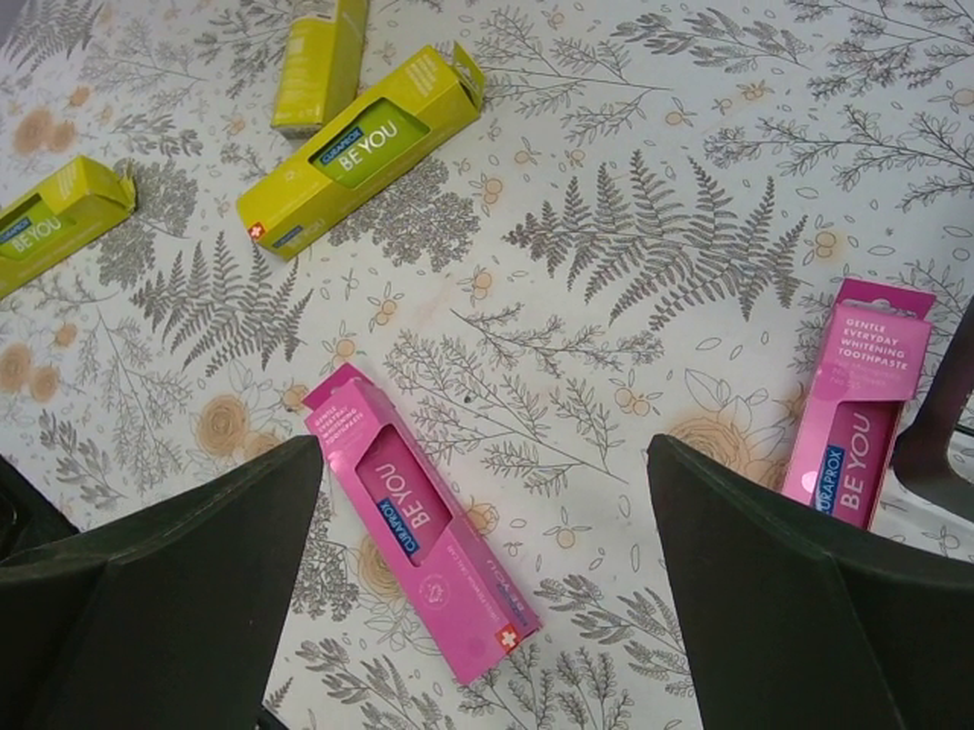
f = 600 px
Q1. The pink box seen at 475,615 remains still. In the picture, must the yellow toothpaste box seen at 431,98 travel down or up to get to it?
A1. down

Q2. Is the gripper situated to the left of the yellow toothpaste box seen at 431,98? True or false?
A2. false

Q3. After the gripper moves 7.6 inches in its pointing direction, are the fingertips beyond the point level with the yellow toothpaste box seen at 431,98? True or false?
A3. false

